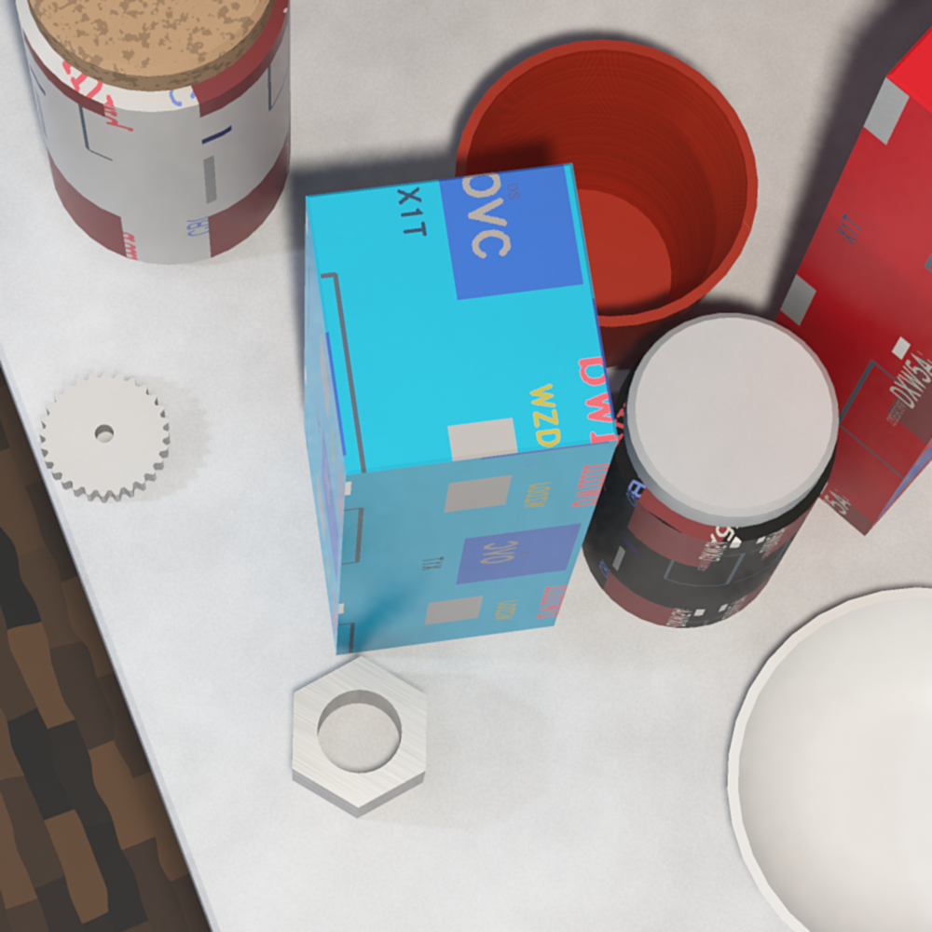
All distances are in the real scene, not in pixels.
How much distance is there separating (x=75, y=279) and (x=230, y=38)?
0.162m

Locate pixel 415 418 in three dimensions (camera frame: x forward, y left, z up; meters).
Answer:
(0.794, 0.012, 0.011)

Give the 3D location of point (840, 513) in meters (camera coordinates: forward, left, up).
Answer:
(1.005, -0.113, -0.014)

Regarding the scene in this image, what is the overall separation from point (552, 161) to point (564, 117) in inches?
0.99

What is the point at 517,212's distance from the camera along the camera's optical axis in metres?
0.809

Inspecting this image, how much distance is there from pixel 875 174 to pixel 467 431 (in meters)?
0.114

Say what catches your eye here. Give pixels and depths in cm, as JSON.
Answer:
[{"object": "nut", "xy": [376, 693], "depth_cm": 96.7}, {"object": "gear", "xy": [114, 457], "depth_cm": 99.3}]

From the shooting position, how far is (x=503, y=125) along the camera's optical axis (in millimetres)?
966

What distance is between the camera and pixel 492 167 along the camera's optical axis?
0.978 metres

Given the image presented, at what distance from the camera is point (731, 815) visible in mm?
954

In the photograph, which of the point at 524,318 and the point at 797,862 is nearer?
the point at 524,318

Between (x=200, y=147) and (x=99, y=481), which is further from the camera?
(x=99, y=481)

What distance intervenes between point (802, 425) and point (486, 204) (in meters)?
0.120

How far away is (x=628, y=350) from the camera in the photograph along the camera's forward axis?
3.239 feet

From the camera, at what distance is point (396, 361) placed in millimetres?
797

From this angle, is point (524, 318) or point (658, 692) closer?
point (524, 318)

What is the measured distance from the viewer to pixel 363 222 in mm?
806

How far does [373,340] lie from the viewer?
31.42 inches
